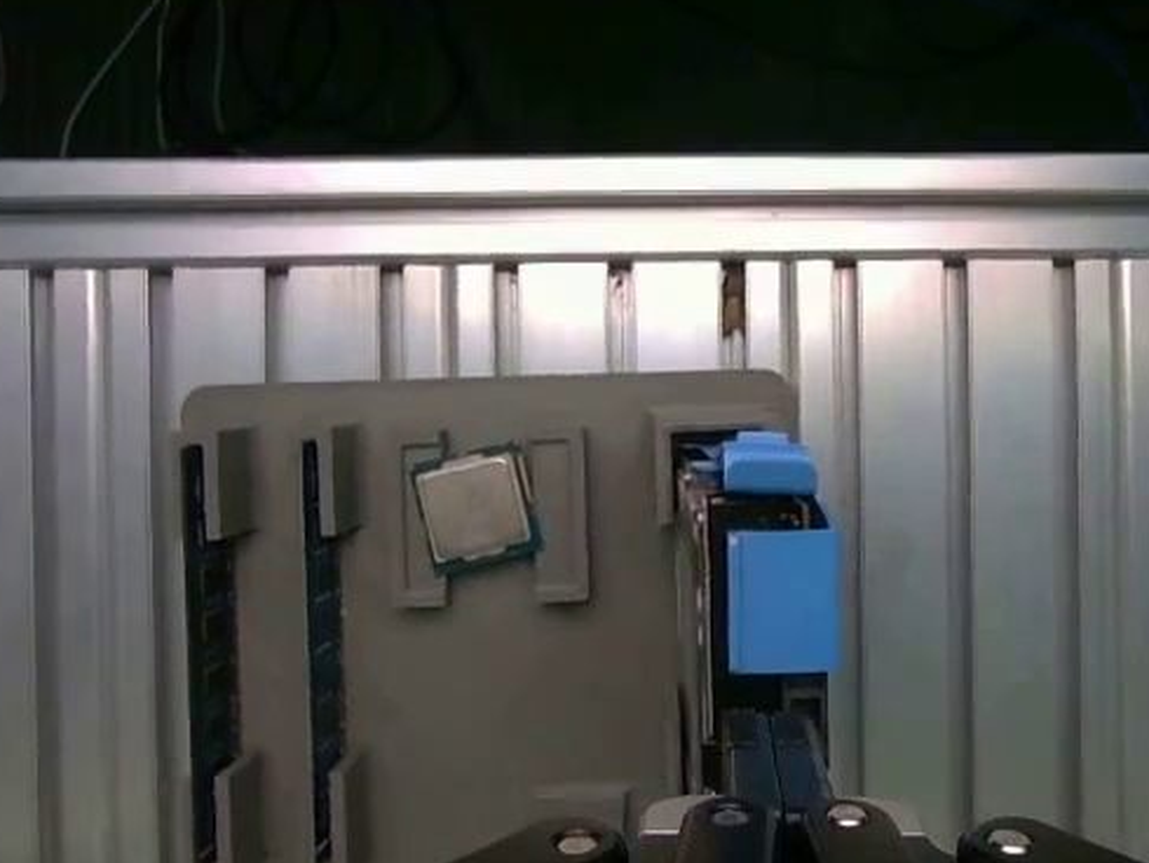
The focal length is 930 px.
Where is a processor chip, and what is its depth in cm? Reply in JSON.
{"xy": [472, 498], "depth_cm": 30.5}
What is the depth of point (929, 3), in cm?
115.6
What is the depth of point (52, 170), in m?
0.32
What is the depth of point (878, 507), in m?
0.33
